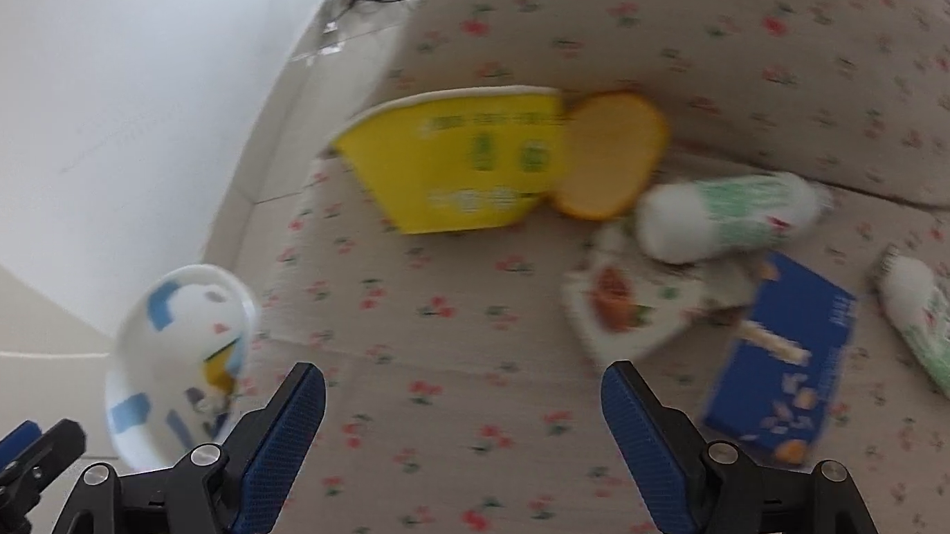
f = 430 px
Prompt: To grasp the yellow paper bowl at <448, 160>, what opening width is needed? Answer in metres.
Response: I'd estimate 0.068 m.

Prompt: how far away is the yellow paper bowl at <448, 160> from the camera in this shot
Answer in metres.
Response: It's about 0.206 m away.

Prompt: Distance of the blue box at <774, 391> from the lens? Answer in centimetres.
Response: Around 13.8 cm.

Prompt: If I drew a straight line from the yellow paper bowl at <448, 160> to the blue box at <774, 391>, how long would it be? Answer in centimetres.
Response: I get 18.6 cm.

